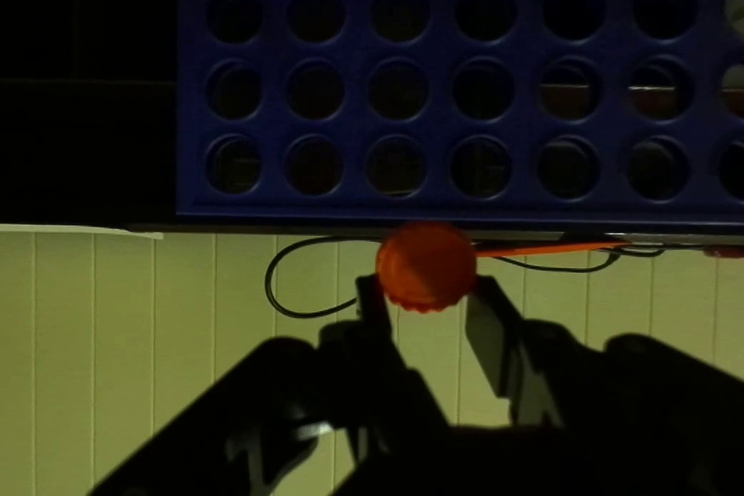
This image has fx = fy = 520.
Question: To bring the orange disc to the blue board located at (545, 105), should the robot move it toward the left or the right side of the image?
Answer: Right

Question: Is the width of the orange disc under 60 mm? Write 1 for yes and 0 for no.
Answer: 1

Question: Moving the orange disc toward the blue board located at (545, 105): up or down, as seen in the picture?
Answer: Up

